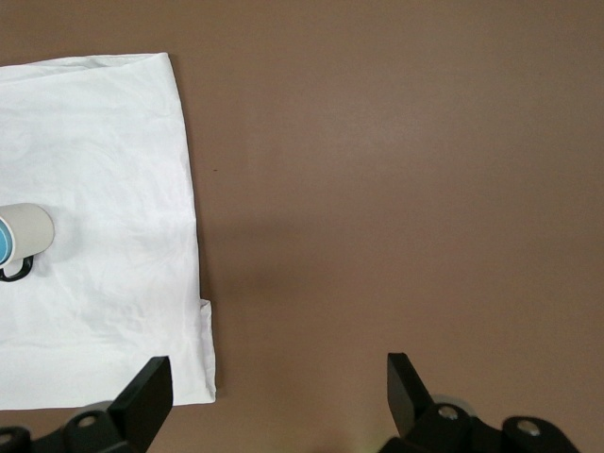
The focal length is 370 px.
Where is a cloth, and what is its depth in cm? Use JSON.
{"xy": [92, 139], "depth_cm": 59.9}
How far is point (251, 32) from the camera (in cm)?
57.4
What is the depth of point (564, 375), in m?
0.643
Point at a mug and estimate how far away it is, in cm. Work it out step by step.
Position in the image: (25, 226)
Endpoints: (27, 203), (27, 275)
Size in the image = 275 − 203 = 72 px
Real size ≈ 12.1 cm
Depth = focal length × real size ÷ size in the image = 370 × 12.1 ÷ 72 = 62.2 cm
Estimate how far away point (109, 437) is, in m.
0.095
